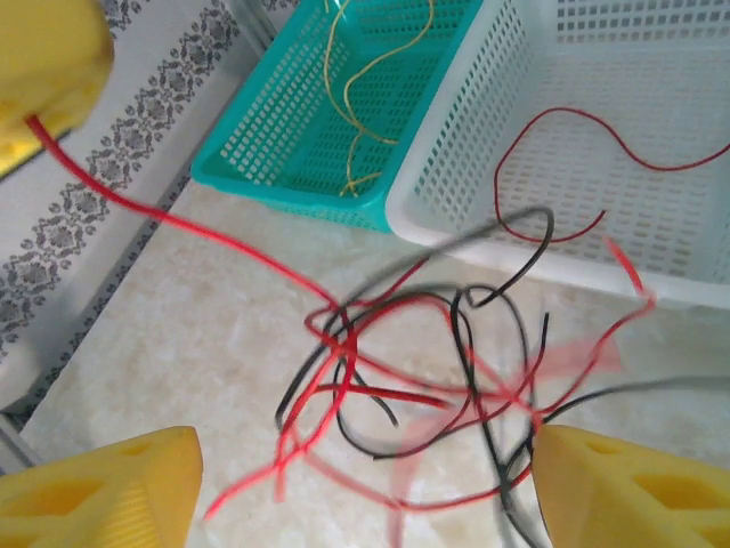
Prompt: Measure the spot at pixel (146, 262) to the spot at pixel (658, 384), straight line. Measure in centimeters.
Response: 62.0 cm

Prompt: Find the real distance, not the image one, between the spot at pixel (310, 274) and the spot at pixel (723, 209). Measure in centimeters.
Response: 37.9 cm

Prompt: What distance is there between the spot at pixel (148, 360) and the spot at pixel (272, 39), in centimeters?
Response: 60.3 cm

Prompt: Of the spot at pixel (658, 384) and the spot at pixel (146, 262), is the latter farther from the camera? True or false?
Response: true

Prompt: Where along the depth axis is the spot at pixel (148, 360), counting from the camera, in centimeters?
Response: 54.4 cm

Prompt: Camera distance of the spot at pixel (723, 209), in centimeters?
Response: 34.6 cm

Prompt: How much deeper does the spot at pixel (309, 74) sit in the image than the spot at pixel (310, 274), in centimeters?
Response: 9.6 cm

